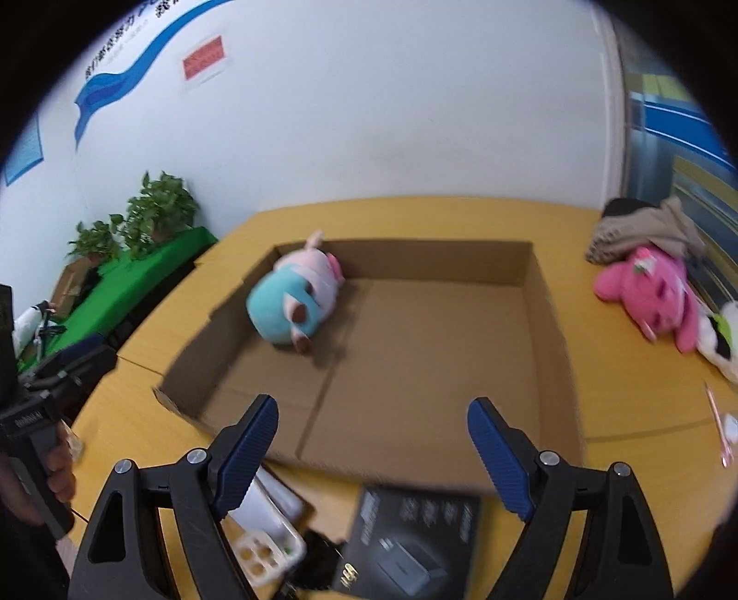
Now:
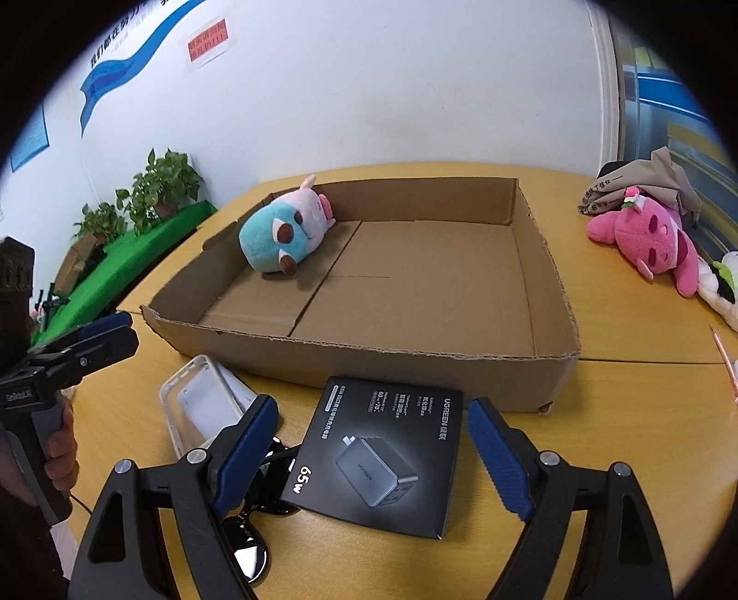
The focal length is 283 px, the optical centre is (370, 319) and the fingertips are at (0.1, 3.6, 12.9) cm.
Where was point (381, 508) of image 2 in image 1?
[417, 596]
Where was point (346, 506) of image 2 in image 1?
[387, 594]
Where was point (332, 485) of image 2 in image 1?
[376, 581]
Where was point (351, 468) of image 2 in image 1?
[390, 567]
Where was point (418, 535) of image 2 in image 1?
out of view
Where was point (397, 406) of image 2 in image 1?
[426, 515]
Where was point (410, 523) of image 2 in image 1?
out of view
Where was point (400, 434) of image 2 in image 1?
[431, 540]
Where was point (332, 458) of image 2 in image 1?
[374, 560]
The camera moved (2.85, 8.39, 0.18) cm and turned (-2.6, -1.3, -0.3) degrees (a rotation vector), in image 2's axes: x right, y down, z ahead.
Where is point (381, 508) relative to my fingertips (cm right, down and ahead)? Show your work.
Same point in image 1: (417, 596)
Lens distortion: too large to triangulate
Depth by eye ~ 13.0 cm
Right of the camera ~ 0.6 cm
Down from the camera ~ 10.3 cm
Offset = (right, down, depth) - fingertips = (0.6, 10.3, 13.0) - (0.1, 3.6, 12.9) = (0.5, 6.7, 0.1) cm
Would closing now pinch that exact spot? no
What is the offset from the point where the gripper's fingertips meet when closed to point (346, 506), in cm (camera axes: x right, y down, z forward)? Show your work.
Same point in image 1: (387, 594)
Lens distortion: too large to triangulate
Depth by eye ~ 13.3 cm
Right of the camera ~ -1.3 cm
Down from the camera ~ 10.4 cm
Offset = (right, down, depth) - fingertips = (-1.3, 10.4, 13.3) - (0.1, 3.6, 12.9) = (-1.4, 6.8, 0.4) cm
Would closing now pinch that exact spot? no
